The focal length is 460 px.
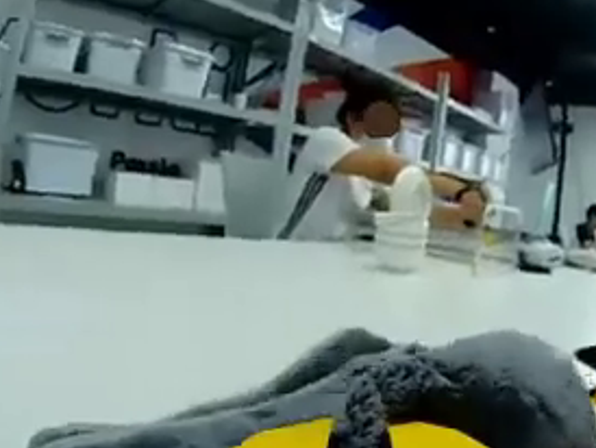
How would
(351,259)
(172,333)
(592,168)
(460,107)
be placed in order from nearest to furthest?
1. (172,333)
2. (351,259)
3. (460,107)
4. (592,168)

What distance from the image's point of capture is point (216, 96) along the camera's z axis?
3.018 metres

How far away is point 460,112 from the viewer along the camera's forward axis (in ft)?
12.499

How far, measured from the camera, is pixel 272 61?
10.472 ft

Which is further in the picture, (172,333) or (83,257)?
(83,257)

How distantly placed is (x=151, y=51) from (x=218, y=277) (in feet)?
6.103

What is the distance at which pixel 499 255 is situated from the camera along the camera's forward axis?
1168mm

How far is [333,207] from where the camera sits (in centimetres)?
159.8

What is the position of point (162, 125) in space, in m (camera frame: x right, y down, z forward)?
(-0.860, -0.610, 2.763)

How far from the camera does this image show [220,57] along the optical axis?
2.970 meters

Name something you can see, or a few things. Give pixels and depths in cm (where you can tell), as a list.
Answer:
- grey plush towel (238,405)
- person (346,153): 146.8 cm
- table stand shelves (140,96)

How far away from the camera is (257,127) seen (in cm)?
301.9

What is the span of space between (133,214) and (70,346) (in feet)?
6.441

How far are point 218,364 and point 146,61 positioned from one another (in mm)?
2172

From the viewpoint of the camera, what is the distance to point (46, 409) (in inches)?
9.30

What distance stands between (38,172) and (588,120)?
6138 millimetres

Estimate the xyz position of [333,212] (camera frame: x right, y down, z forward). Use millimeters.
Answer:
(124, -42, 1599)

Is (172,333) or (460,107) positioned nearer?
(172,333)
